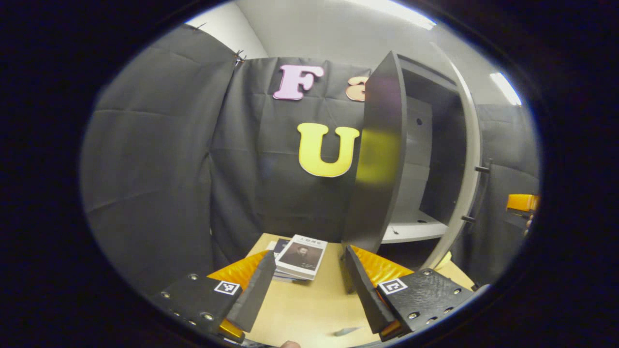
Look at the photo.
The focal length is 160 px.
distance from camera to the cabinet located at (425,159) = 63 cm
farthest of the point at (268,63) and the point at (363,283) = the point at (268,63)
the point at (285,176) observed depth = 88 cm
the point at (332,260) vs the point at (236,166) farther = the point at (236,166)
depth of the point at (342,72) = 87 cm
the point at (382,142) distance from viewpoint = 44 cm
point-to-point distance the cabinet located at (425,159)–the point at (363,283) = 82 cm
